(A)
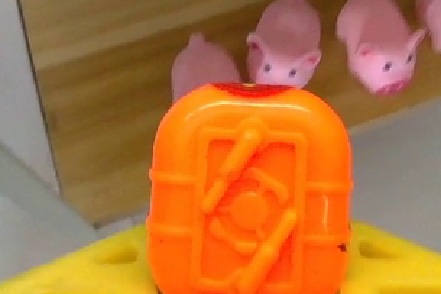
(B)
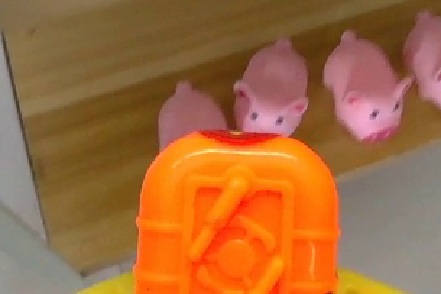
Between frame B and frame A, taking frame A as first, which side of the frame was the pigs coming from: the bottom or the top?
the top

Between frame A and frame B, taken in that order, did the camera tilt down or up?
up

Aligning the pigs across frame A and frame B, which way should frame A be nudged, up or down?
down

